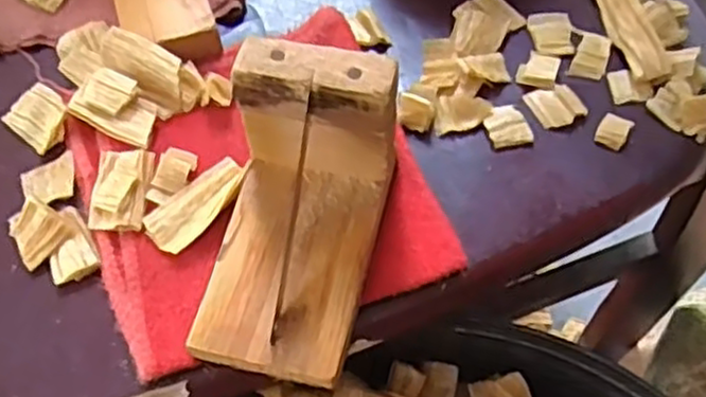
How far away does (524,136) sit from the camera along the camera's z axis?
0.36 metres

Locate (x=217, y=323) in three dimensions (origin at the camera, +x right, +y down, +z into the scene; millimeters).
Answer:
(-53, 49, 304)

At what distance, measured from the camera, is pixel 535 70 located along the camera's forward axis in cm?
37.7

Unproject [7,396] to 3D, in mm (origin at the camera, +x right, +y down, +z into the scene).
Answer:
(-141, 81, 312)

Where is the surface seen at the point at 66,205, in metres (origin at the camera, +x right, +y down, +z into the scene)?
(-0.132, 0.003, 0.351)

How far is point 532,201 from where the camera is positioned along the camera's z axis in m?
0.35

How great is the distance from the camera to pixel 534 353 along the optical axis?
1.219 feet

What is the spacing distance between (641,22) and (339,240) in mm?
188

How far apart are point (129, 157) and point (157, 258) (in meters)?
0.05

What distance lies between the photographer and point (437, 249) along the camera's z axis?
32.8 cm

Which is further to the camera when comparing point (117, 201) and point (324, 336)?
point (117, 201)

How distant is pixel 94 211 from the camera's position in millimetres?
342

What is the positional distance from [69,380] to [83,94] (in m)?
0.13

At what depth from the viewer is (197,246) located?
334 mm

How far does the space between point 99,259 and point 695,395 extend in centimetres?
35.5

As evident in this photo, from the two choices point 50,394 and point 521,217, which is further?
point 521,217

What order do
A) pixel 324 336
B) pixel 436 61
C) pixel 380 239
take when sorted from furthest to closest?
1. pixel 436 61
2. pixel 380 239
3. pixel 324 336

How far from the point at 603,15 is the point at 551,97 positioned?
6.2 centimetres

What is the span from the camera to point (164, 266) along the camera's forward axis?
1.091ft

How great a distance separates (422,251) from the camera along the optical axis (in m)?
0.33

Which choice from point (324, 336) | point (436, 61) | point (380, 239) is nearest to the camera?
point (324, 336)

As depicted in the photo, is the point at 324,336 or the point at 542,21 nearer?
the point at 324,336

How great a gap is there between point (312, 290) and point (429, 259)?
2.10 inches
